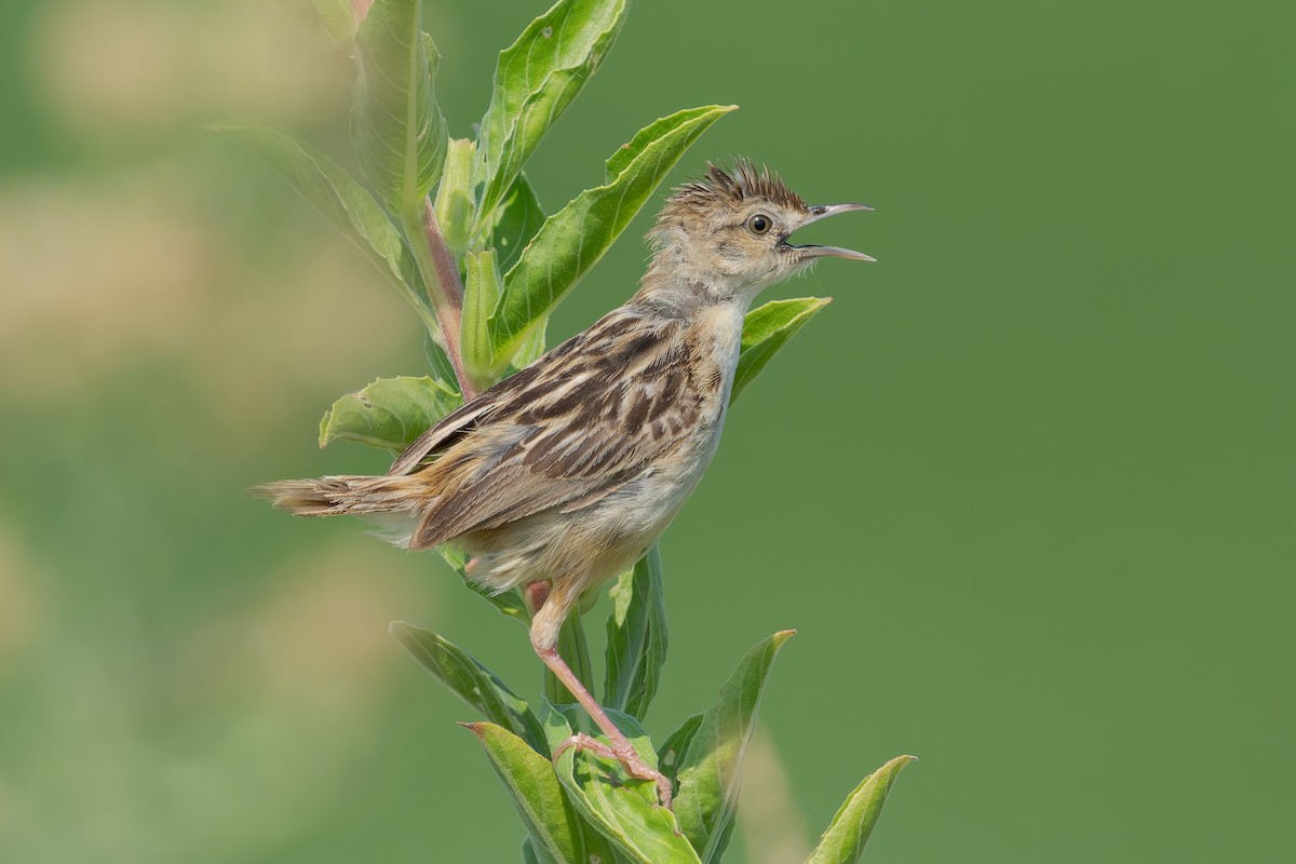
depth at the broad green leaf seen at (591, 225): 0.308 metres
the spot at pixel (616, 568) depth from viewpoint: 0.337 metres
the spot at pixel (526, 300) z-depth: 0.311 metres
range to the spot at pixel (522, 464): 0.339 metres
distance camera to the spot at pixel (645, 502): 0.341 metres
